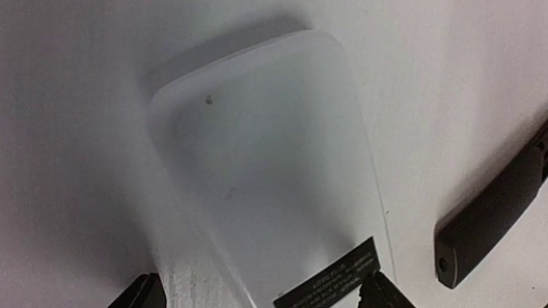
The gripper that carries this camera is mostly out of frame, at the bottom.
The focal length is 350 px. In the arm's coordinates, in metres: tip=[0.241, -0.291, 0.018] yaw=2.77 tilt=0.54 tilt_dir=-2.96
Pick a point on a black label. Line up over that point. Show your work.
Black label: pixel (313, 297)
Where the gripper would land: (260, 294)
Offset right in the picture ≈ 0.016 m
Offset up in the picture ≈ -0.005 m
Picture right, in the arm's axes = (cos(yaw), sin(yaw)) = (cos(2.77), sin(2.77)) = (-0.932, 0.363)
Picture up, in the arm's axes = (-sin(yaw), cos(yaw)) = (-0.363, -0.932)
Move = offset right * picture right + offset up * picture up = 0.016 * (-0.932, 0.363) + (-0.005) * (-0.363, -0.932) = (-0.013, 0.010) m
Target = tip + move = (0.241, -0.291) + (-0.013, 0.010) = (0.228, -0.281) m
Distance to move = sqrt((-0.013)^2 + 0.010^2) = 0.016 m
Lined up to begin with (within 0.02 m)? 0.016 < 0.02, so yes
